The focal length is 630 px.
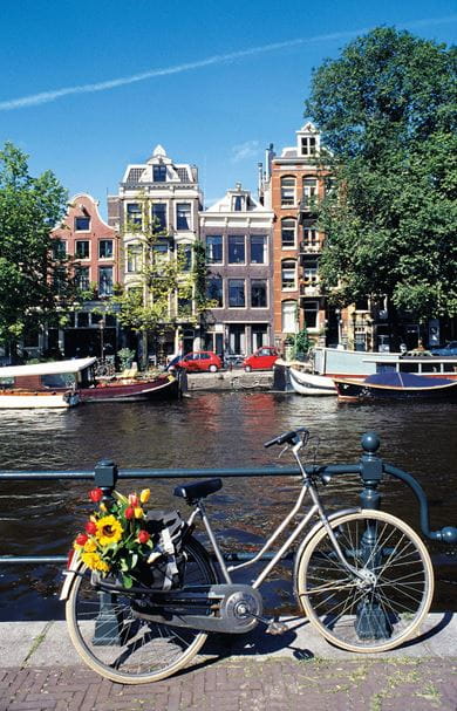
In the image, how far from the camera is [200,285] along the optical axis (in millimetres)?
43844

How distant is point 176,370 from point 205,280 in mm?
15041

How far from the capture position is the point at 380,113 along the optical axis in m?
34.8

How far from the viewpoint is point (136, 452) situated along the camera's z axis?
15.3 m

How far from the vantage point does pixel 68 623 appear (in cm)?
328

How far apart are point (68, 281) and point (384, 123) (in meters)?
20.6

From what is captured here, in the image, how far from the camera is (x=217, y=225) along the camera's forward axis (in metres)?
45.7

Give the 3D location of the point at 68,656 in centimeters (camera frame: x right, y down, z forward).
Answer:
(-88, 166, 345)

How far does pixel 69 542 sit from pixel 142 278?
3578 centimetres

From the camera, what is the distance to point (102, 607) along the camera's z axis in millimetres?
3545

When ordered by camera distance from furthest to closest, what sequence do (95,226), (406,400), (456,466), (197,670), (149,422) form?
(95,226), (406,400), (149,422), (456,466), (197,670)

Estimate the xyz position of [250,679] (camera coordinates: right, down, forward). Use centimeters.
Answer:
(11, 165, 319)

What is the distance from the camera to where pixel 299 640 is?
361 centimetres

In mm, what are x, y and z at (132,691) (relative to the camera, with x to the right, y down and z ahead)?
(-488, 1718, 3193)

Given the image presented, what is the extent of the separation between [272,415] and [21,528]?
14291mm

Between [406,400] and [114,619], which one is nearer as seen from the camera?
[114,619]

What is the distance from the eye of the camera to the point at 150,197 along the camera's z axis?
1740 inches

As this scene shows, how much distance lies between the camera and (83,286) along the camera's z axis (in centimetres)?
4409

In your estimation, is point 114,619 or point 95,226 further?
point 95,226

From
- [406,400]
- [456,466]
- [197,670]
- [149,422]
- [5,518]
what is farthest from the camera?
[406,400]

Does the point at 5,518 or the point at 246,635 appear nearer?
the point at 246,635

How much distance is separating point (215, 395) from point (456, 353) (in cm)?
1339

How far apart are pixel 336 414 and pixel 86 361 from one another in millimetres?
12305
